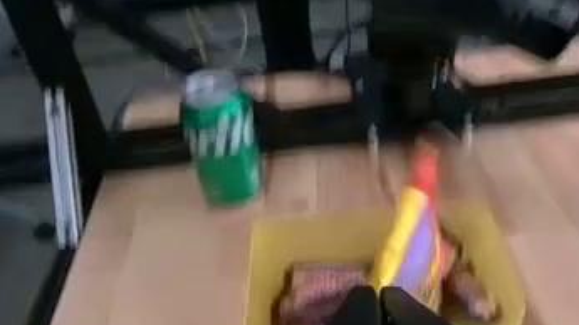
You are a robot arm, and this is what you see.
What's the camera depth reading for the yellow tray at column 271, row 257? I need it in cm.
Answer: 43.9 centimeters
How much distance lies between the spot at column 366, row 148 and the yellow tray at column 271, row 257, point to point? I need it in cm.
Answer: 22.3 centimeters
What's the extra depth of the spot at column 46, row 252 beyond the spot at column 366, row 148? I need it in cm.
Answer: 119.6 centimeters
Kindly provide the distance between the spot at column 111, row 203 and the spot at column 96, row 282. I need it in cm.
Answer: 11.4 centimeters
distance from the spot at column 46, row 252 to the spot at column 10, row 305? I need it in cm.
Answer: 22.3 centimeters
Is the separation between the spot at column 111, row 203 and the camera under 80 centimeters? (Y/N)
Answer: Y
